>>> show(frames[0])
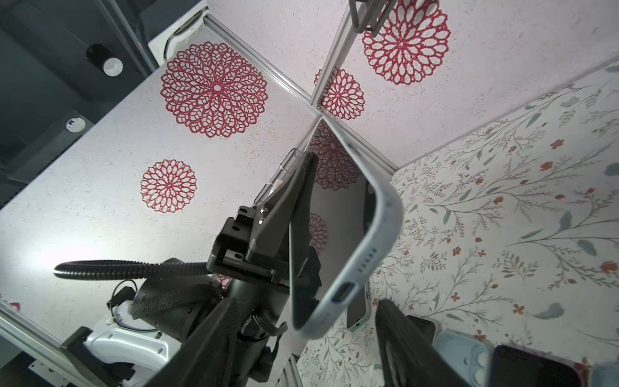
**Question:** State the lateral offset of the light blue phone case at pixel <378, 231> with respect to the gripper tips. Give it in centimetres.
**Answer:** right by 2.3 cm

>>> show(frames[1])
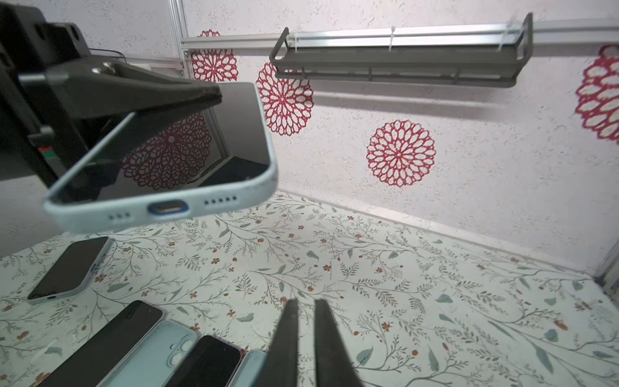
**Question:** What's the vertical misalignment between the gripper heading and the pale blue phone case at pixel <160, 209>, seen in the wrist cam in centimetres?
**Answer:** up by 5.1 cm

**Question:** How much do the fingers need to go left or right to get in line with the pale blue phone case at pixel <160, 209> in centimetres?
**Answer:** left by 4.6 cm

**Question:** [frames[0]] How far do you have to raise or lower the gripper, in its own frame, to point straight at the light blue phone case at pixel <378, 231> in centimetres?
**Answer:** up by 4.6 cm

